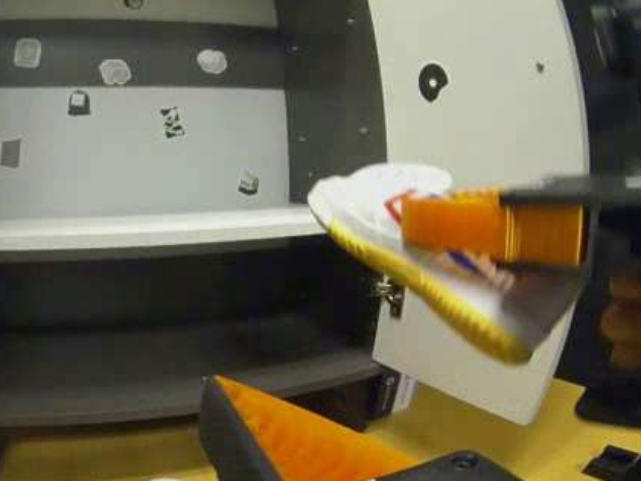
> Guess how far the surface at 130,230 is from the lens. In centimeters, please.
41.5 centimeters
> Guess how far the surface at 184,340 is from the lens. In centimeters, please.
60.7 centimeters
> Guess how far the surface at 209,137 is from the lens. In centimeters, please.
71.0 centimeters
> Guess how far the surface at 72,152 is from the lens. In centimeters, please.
60.1 centimeters
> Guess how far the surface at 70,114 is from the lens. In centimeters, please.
59.1 centimeters
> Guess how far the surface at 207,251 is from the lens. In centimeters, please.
71.0 centimeters
